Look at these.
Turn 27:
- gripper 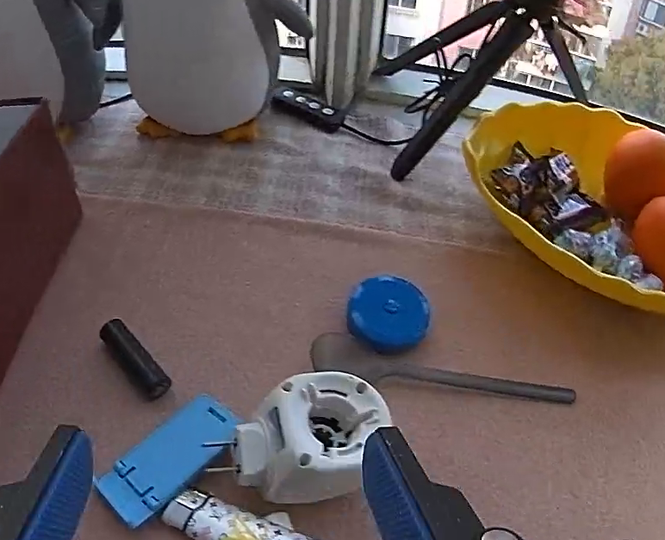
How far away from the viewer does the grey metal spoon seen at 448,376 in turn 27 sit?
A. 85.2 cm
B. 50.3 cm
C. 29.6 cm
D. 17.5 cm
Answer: C. 29.6 cm
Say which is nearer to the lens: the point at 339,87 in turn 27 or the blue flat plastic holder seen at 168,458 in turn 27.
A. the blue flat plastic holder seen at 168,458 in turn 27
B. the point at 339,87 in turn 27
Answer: A. the blue flat plastic holder seen at 168,458 in turn 27
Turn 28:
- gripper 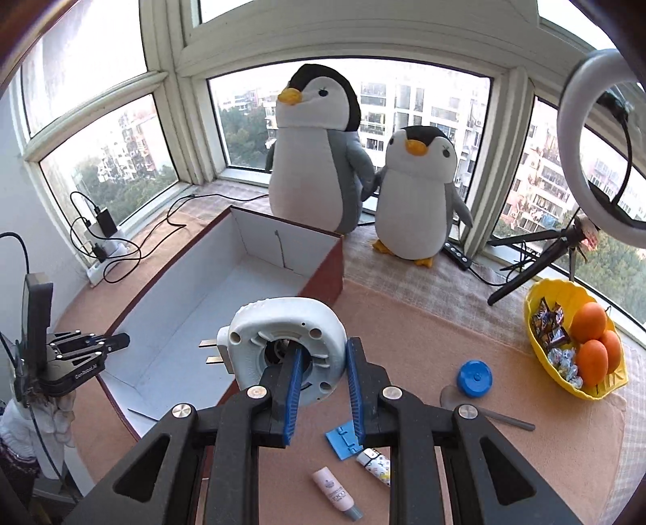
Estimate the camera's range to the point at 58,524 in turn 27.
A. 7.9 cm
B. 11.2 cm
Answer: A. 7.9 cm
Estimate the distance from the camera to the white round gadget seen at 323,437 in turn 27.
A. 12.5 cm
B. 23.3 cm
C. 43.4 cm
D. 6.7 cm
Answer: B. 23.3 cm
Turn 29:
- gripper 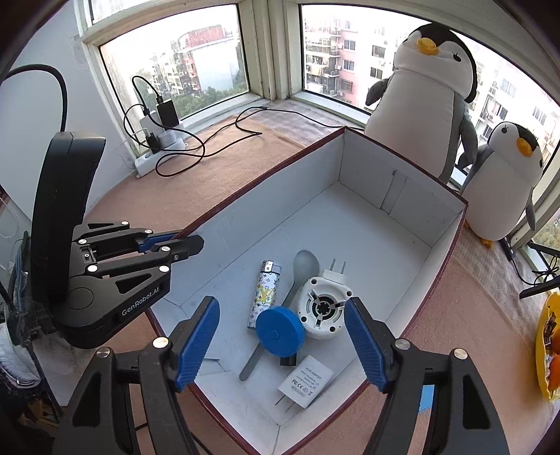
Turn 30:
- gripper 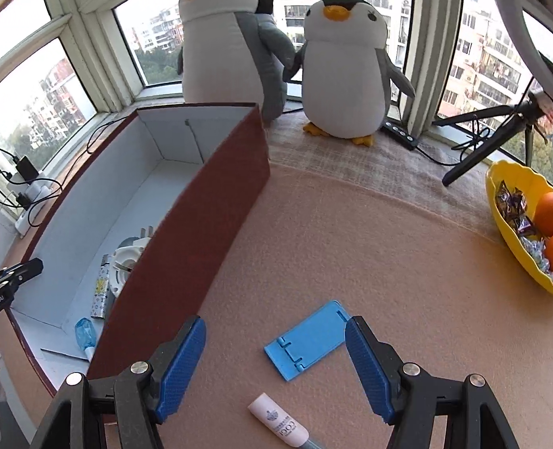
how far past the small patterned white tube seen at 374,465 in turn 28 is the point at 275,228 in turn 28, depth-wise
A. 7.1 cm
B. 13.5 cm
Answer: B. 13.5 cm
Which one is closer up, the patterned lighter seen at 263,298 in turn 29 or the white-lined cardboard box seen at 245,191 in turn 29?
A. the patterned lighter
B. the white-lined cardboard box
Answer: B. the white-lined cardboard box
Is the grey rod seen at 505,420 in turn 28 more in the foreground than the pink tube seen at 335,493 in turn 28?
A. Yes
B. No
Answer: B. No
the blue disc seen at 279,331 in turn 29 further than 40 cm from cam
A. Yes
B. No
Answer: B. No
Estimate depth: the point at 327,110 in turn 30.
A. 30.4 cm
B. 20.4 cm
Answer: A. 30.4 cm
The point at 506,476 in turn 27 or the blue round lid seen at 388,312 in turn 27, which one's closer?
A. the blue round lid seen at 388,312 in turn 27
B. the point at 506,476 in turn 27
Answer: B. the point at 506,476 in turn 27
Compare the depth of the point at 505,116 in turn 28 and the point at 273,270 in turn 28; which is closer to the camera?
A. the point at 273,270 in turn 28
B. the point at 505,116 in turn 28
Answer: B. the point at 505,116 in turn 28
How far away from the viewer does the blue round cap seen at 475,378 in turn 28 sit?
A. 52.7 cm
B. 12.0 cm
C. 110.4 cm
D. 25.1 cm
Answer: D. 25.1 cm
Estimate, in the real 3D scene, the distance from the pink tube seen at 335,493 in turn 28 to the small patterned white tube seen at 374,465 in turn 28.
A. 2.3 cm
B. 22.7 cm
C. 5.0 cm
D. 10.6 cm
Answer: C. 5.0 cm
